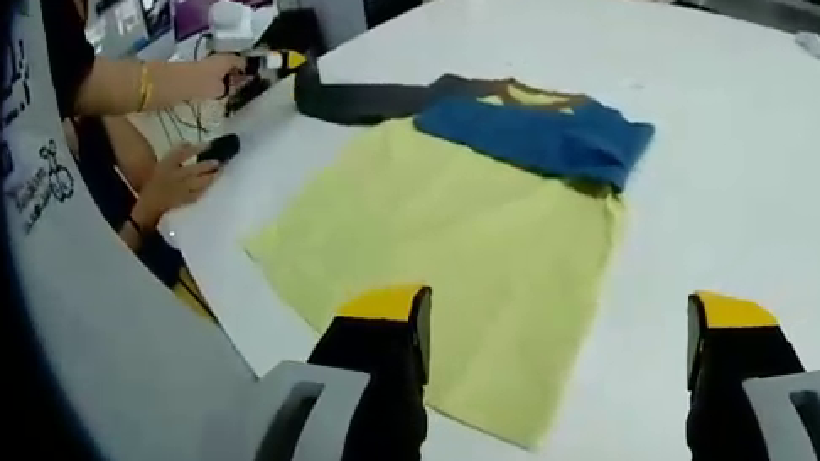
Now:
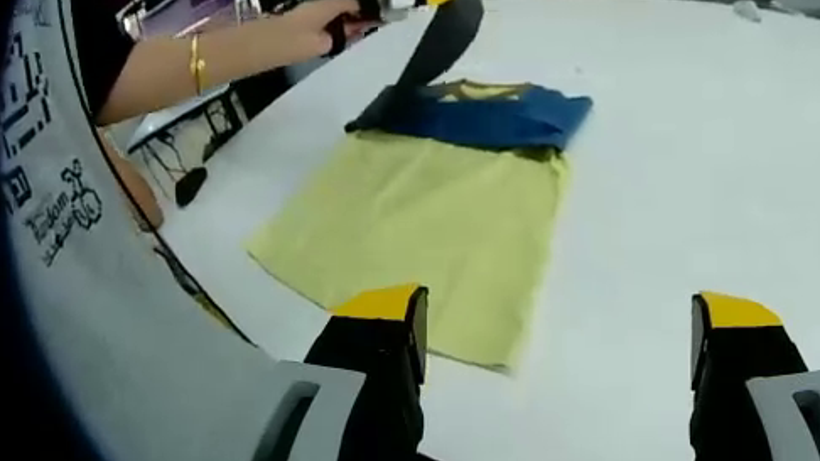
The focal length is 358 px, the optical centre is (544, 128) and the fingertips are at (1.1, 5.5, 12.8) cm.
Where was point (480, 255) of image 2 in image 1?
[515, 302]
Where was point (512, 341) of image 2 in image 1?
[542, 412]
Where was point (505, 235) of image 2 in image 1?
[545, 282]
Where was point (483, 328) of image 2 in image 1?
[512, 392]
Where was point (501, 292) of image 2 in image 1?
[536, 352]
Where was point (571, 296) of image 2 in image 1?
[614, 367]
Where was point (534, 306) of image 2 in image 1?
[570, 372]
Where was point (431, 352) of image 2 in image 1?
[449, 411]
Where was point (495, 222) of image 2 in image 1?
[535, 266]
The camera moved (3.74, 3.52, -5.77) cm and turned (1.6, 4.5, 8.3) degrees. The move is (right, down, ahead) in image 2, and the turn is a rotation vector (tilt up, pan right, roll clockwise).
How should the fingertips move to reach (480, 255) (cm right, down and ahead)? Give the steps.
Same point in image 1: (515, 302)
Lens distortion: too large to triangulate
Depth ≈ 31.7 cm
Right of the camera ≈ -6.1 cm
Down from the camera ≈ 11.9 cm
From the fingertips = (right, down, depth) − fingertips = (-6.1, 11.9, 31.7) − (1.1, 5.5, 12.8) = (-7.2, 6.4, 18.9) cm
Between the fingers? no
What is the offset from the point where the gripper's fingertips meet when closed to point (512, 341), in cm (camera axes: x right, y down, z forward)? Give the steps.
Same point in image 1: (542, 412)
Lens distortion: too large to triangulate
Depth ≈ 24.3 cm
Right of the camera ≈ -2.5 cm
Down from the camera ≈ 16.6 cm
From the fingertips = (right, down, depth) − fingertips = (-2.5, 16.6, 24.3) − (1.1, 5.5, 12.8) = (-3.6, 11.1, 11.5) cm
Between the fingers? no
